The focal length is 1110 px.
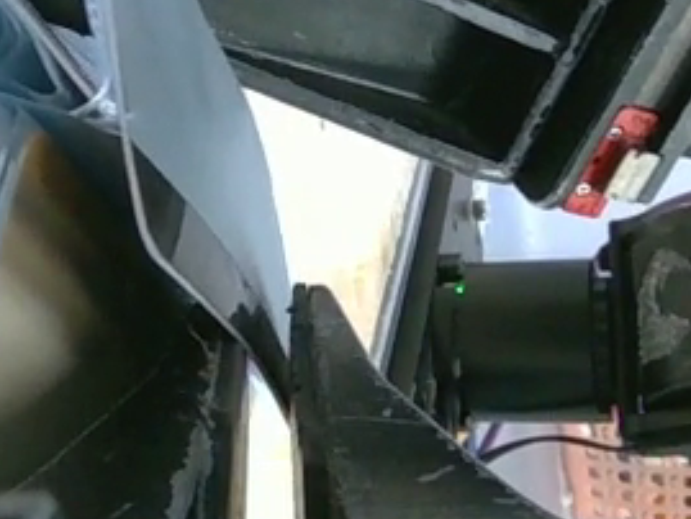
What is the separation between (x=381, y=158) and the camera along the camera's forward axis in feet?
1.363

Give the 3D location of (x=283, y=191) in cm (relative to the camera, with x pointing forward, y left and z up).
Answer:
(30.3, 1.7, 1.9)

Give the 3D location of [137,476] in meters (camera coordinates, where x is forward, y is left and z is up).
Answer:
(0.086, 0.016, -0.016)

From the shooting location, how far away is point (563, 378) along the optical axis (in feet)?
1.347

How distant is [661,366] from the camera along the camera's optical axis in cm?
38.6

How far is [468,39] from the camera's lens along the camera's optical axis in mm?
178

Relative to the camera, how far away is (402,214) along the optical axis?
0.442m

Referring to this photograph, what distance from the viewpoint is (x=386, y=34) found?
173 millimetres

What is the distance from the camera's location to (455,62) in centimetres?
17.9

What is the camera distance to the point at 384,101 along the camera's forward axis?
17.7 centimetres

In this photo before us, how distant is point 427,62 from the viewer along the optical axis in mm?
179
